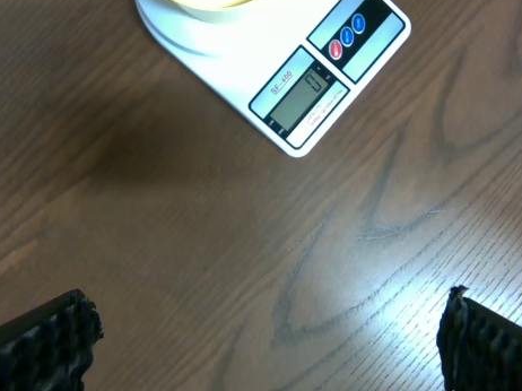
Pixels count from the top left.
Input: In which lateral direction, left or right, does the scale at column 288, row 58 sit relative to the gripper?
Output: Right
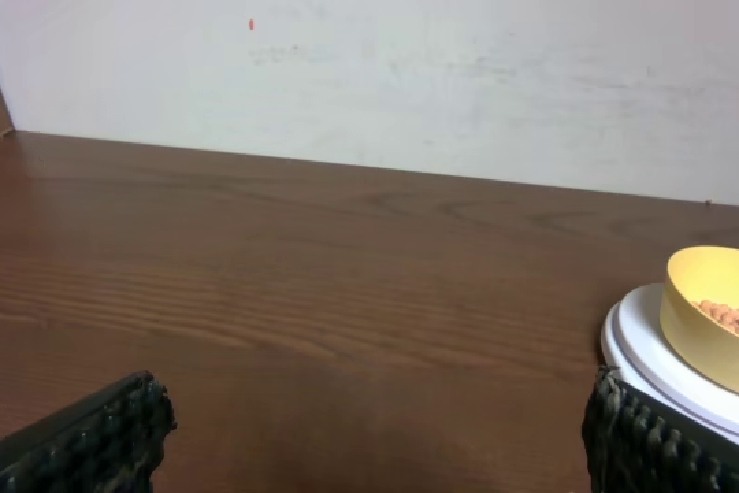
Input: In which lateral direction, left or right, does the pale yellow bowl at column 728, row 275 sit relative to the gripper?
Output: Right
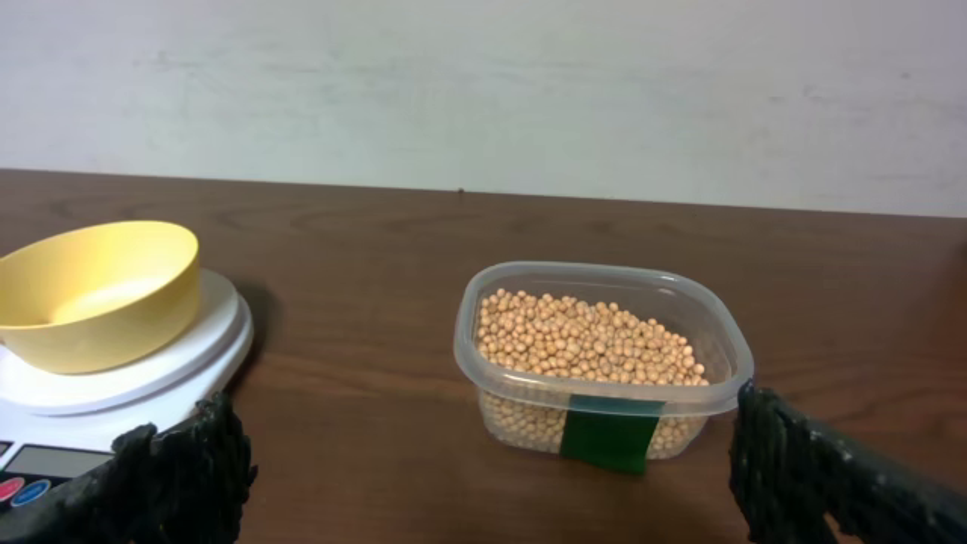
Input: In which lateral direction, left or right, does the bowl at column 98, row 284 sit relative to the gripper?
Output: Left
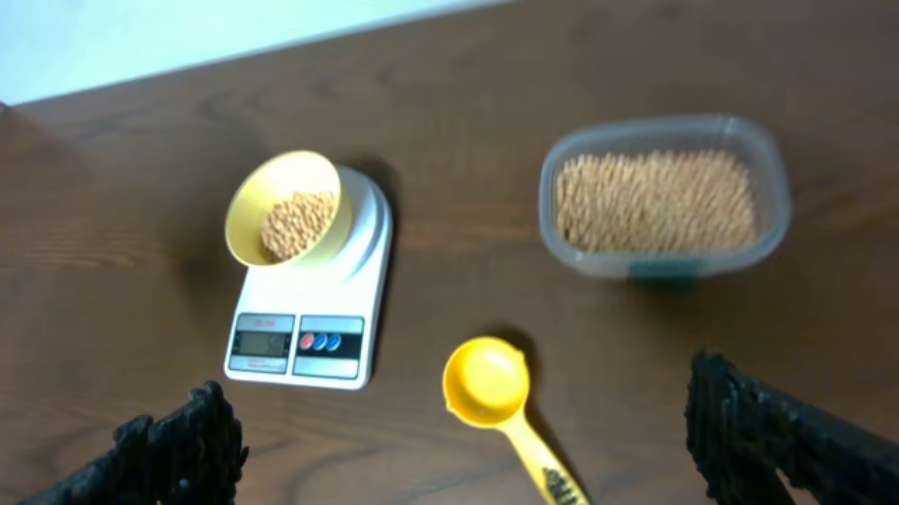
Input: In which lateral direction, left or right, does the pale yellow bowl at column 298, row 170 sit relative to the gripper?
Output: Left
